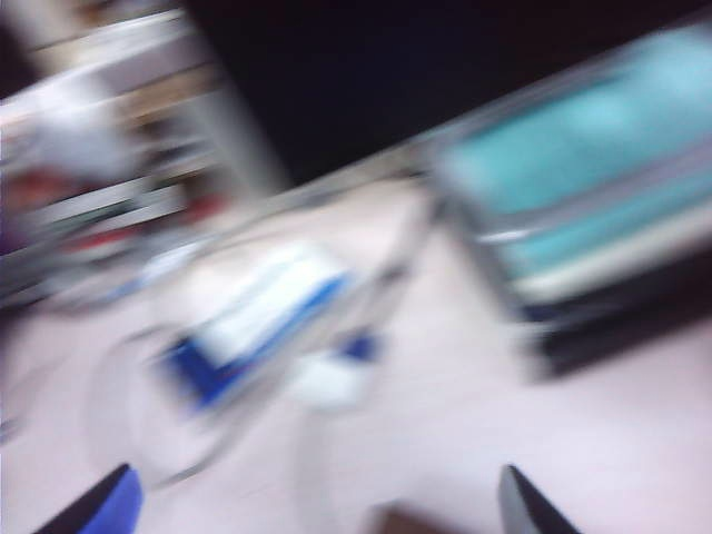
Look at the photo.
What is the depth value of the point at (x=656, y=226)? 0.360 m
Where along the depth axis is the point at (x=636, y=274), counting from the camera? 0.369 m
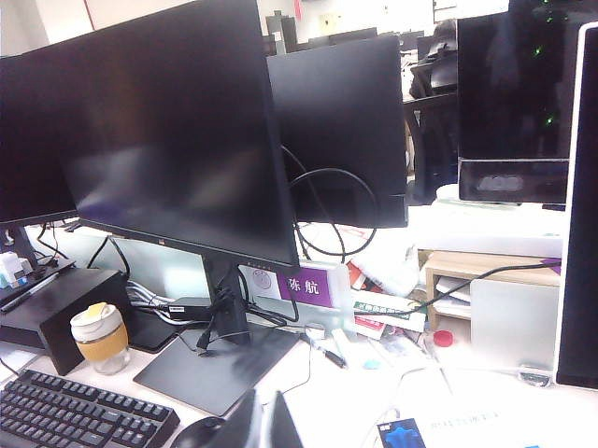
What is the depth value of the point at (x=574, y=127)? 0.323 m
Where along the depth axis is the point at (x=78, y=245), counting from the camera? 1.105 m
